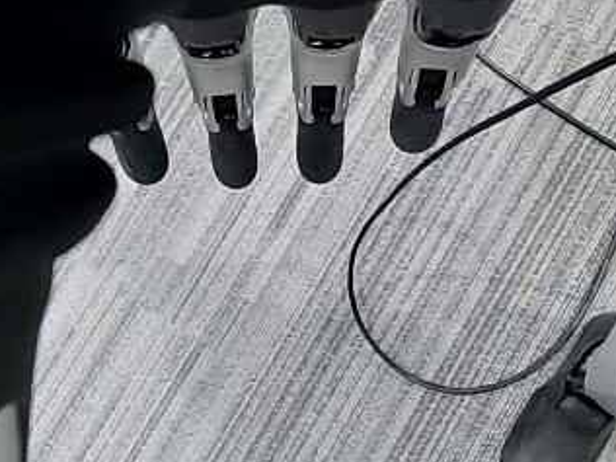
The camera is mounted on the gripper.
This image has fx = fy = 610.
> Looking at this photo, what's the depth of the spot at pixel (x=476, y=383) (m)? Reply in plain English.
In camera coordinates, the spot at pixel (x=476, y=383) has a depth of 0.573m.
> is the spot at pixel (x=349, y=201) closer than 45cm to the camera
no
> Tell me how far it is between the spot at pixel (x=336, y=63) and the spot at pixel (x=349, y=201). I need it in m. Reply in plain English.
The segment joining the spot at pixel (x=336, y=63) and the spot at pixel (x=349, y=201) has a length of 0.472m.
